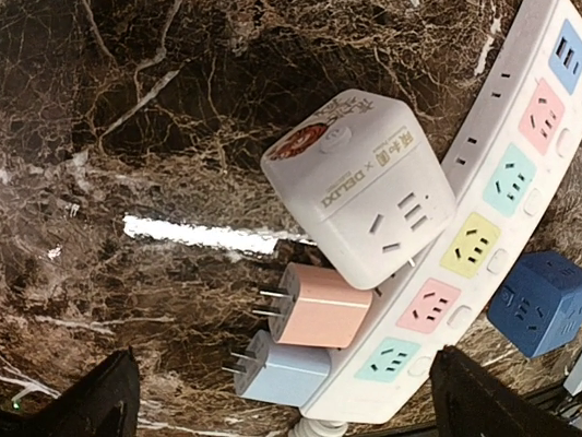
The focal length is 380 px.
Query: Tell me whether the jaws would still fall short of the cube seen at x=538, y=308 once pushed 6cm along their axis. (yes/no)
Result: Yes.
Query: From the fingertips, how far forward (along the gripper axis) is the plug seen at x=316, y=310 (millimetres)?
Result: 73mm.
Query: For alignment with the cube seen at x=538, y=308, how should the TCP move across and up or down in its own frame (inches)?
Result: The sideways and vertical offset from the gripper's axis to the cube seen at x=538, y=308 is 6.9in to the right and 3.2in down.
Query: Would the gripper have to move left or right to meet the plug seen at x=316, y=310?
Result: Right.
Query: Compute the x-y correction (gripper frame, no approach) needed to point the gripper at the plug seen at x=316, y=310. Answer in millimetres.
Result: Aligning the claw with the plug seen at x=316, y=310 in the gripper's frame takes 14mm to the right and 46mm down.
